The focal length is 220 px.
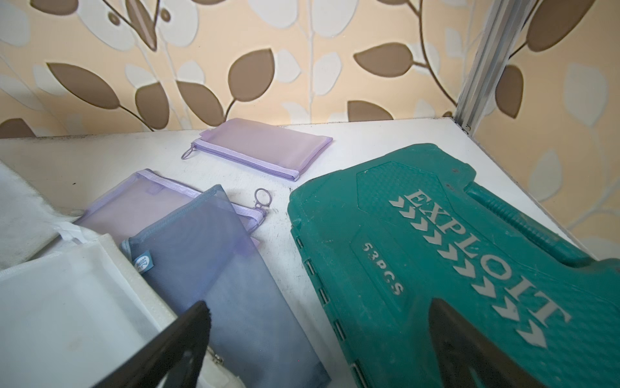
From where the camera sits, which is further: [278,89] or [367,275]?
[278,89]

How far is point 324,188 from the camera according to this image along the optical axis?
211 mm

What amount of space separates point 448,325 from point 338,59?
0.429 metres

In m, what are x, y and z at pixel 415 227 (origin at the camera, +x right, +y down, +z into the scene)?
(0.083, 0.028, 0.179)

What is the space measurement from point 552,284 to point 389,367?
0.119 meters

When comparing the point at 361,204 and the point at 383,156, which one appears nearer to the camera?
the point at 361,204

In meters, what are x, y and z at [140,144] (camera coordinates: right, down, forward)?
(-0.327, -0.081, 0.405)

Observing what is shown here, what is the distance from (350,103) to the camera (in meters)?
0.458

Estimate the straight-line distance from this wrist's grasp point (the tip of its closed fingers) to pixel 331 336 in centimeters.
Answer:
9.1

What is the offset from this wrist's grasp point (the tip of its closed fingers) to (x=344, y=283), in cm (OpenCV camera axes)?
(2.0, 0.9, 5.4)

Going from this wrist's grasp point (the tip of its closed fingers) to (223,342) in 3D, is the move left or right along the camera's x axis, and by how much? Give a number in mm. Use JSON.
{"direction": "left", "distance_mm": 71}

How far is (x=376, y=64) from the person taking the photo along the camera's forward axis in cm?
41.5

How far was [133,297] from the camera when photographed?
0.184 m

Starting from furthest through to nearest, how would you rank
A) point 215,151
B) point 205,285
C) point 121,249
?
point 215,151 > point 121,249 > point 205,285

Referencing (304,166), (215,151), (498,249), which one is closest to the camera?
(498,249)

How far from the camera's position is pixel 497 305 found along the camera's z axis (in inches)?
5.23

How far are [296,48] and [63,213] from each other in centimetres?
39.8

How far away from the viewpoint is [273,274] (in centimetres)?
20.4

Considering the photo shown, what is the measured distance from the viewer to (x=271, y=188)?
0.969 feet

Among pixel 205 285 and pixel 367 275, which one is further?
pixel 205 285

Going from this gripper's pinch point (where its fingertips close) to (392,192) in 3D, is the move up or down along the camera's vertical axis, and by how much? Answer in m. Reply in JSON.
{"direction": "up", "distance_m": 0.049}

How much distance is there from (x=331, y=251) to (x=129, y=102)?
51.0 cm

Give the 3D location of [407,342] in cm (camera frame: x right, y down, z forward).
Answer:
(5.3, 8.0, 12.3)

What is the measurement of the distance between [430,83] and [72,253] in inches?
22.35

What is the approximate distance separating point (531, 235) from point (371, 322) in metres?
0.173

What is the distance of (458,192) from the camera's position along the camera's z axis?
0.680ft

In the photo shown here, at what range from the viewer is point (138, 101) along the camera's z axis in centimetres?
43.1
